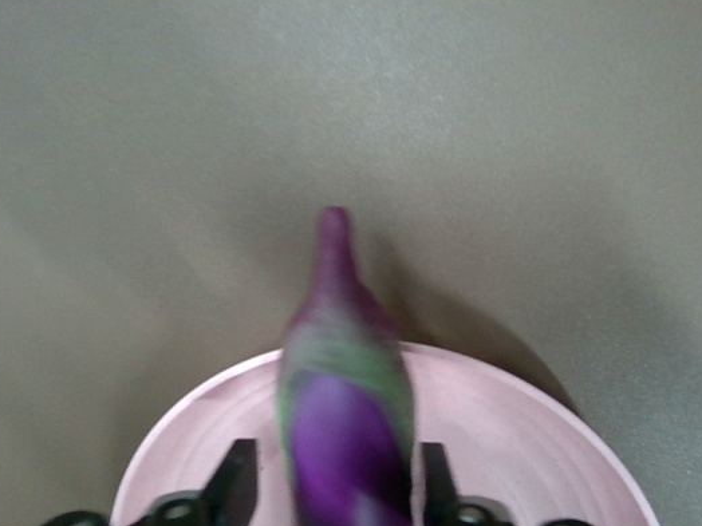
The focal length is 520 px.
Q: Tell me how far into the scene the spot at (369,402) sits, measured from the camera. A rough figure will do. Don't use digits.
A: Five inches
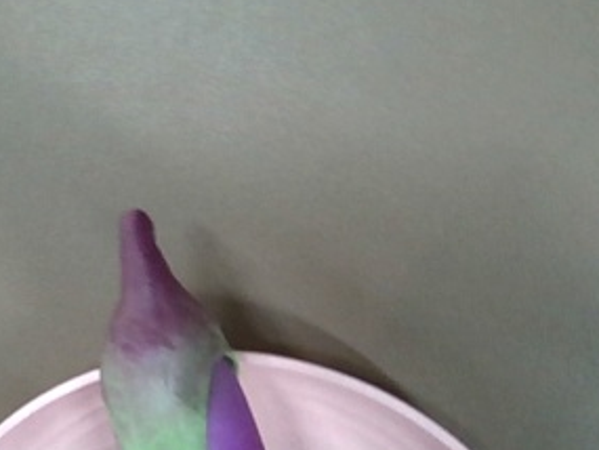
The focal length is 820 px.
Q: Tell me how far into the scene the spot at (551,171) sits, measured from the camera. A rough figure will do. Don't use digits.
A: Ten inches
